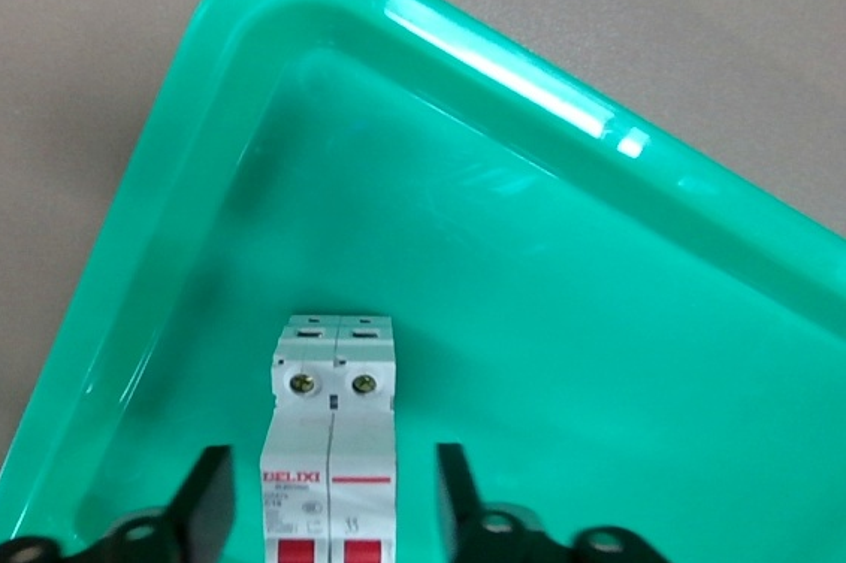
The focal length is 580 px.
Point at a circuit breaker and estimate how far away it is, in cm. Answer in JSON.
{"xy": [329, 466], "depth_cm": 13.8}
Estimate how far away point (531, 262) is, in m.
0.197
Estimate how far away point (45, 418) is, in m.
0.189
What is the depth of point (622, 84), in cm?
18.3
